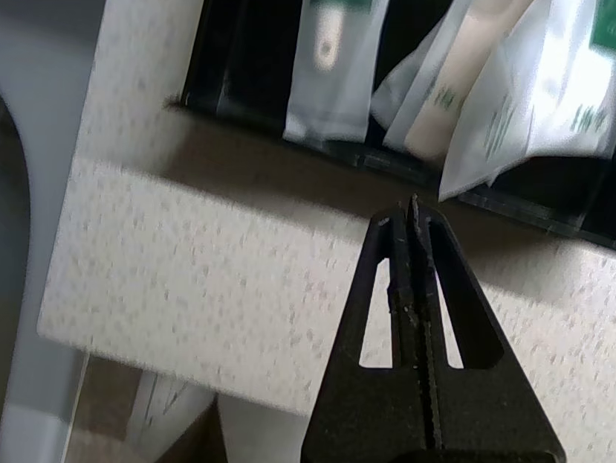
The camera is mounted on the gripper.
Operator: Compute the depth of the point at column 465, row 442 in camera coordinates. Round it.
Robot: 7 cm
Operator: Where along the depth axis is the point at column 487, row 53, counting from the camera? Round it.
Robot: 21 cm
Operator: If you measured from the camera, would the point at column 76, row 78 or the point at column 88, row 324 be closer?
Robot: the point at column 88, row 324
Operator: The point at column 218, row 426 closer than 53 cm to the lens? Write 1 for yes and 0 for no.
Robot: 0
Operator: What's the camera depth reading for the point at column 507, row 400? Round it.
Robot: 7 cm
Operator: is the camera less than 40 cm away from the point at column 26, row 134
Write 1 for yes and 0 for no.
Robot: 0
